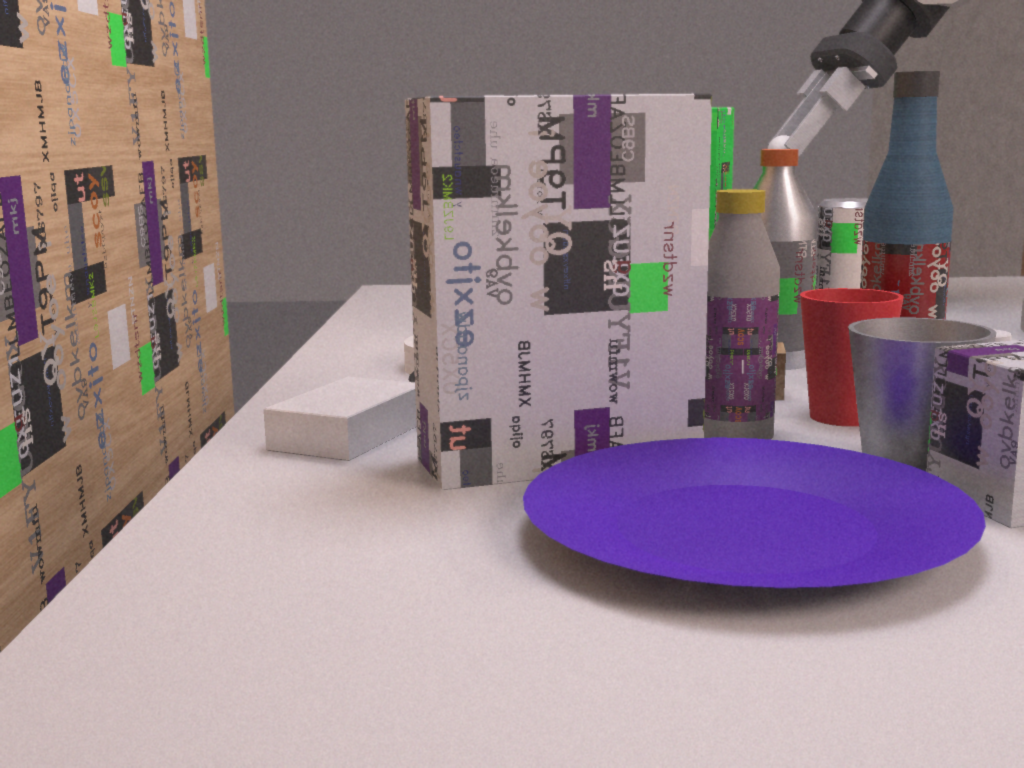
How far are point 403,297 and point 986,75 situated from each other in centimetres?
396.5

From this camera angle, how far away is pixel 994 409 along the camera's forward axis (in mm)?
572

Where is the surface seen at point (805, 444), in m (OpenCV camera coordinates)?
(0.169, 0.035, 0.657)

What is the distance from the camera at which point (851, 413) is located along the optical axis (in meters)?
0.76

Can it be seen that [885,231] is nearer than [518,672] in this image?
No

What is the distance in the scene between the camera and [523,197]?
61.9cm

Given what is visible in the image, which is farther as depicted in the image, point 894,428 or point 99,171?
point 99,171

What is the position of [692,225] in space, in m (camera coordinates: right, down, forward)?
(0.103, -0.091, 0.652)

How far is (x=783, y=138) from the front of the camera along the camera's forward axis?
108.7cm

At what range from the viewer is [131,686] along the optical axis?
423mm

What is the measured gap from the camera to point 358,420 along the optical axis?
705 millimetres

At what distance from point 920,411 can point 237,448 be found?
1.369 feet

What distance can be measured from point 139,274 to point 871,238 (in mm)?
715

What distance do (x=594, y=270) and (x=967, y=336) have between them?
0.762 ft

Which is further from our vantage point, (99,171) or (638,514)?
(99,171)

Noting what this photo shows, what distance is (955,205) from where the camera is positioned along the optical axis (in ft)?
15.84

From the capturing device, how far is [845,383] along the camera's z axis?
2.461 feet
